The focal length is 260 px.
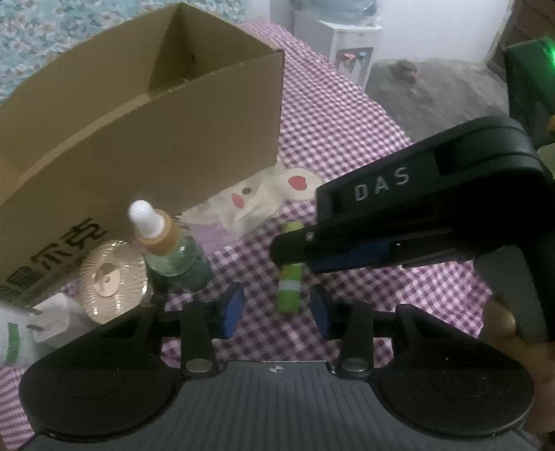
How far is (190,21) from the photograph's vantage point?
8.30 inches

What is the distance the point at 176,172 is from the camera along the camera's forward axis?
16.4 cm

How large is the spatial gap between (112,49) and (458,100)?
5.251 ft

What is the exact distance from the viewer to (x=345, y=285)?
18.1cm

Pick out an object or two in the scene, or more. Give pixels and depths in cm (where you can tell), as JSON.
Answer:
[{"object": "white bulb", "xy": [149, 223], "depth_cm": 10.4}, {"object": "small white adapter", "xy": [52, 312]}, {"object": "checked cloth", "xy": [347, 130], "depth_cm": 25.5}, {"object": "ribbed metallic disc", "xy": [108, 281], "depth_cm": 13.4}, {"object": "glue stick", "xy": [290, 274], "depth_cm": 17.2}, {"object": "cardboard box", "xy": [143, 113], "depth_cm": 11.4}]

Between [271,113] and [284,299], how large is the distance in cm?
12.6

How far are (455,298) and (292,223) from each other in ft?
0.492

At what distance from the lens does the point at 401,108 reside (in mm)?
1010

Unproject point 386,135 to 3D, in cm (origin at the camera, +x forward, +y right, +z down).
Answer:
(25.2, 11.6, -9.6)

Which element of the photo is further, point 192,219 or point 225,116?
point 192,219

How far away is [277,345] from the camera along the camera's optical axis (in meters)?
0.161

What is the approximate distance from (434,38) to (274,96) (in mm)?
1768

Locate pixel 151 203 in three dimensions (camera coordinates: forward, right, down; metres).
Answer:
(0.172, -0.089, -0.016)

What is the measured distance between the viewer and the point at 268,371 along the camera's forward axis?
0.197 feet

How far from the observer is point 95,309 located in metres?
0.127

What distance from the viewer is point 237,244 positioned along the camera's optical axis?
0.637 ft

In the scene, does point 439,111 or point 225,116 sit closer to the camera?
point 225,116
